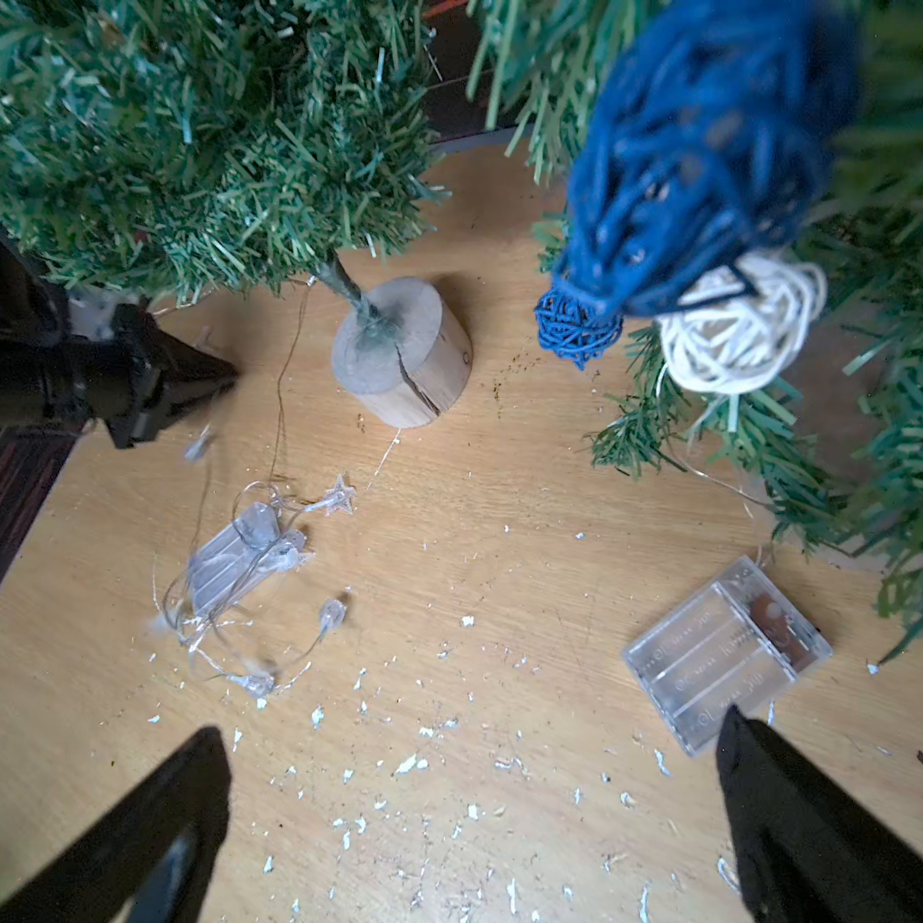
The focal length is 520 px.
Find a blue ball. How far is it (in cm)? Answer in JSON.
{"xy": [702, 164], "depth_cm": 4.8}
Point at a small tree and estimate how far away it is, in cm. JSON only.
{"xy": [184, 145], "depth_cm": 19.3}
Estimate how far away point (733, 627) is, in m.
0.245
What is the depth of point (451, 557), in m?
0.338
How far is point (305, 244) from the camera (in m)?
0.226
